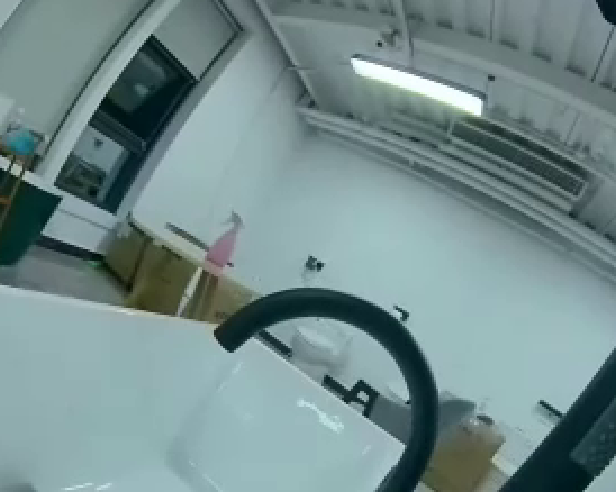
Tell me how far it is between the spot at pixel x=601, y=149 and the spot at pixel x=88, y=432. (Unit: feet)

Around 10.7 ft

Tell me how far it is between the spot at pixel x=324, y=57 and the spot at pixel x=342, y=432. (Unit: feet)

Around 11.7 ft

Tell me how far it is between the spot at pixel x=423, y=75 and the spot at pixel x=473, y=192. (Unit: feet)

Around 4.6 ft

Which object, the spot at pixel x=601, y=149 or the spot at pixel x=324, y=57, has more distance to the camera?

The spot at pixel x=324, y=57

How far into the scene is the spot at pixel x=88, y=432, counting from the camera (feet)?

Around 2.2 ft

